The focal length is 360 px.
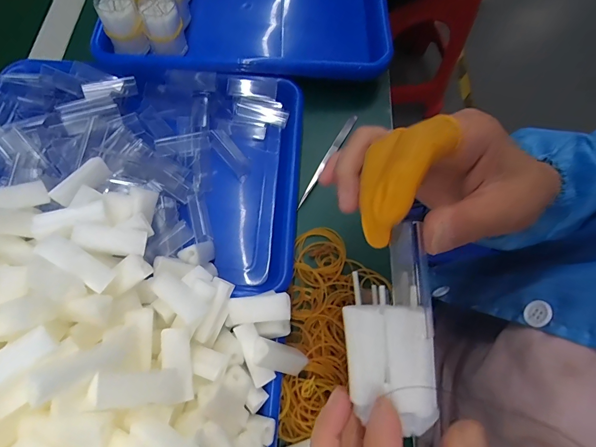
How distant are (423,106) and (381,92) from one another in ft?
2.720

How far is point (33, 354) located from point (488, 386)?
0.323 m

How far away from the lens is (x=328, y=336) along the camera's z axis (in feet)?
0.986

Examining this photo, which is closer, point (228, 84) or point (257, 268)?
point (257, 268)

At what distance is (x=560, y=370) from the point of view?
250 mm

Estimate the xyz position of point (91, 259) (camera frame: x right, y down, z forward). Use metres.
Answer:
(-0.128, 0.022, 0.211)

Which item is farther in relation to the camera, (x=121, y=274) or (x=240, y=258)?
(x=240, y=258)

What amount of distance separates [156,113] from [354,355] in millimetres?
329

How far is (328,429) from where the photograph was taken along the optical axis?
0.176 metres

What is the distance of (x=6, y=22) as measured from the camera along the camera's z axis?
4.324 ft

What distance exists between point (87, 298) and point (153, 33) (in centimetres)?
30.1

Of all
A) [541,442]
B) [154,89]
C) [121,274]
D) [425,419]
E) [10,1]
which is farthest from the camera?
[10,1]

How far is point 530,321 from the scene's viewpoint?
0.284 metres

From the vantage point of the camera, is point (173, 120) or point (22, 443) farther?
point (173, 120)

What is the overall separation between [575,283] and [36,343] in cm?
34.7

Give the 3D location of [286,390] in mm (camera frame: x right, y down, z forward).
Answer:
(-10, 131, 280)

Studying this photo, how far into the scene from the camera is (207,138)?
1.188ft

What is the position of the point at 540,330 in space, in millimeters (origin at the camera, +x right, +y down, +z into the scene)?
(176, 78, 276)

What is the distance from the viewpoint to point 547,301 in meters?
0.281

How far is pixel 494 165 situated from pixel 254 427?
221 millimetres

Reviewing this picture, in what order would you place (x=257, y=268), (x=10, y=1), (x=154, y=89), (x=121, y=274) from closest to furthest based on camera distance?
(x=121, y=274) < (x=257, y=268) < (x=154, y=89) < (x=10, y=1)

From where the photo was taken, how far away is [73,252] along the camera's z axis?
8.12 inches

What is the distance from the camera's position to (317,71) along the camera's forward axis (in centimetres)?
40.6
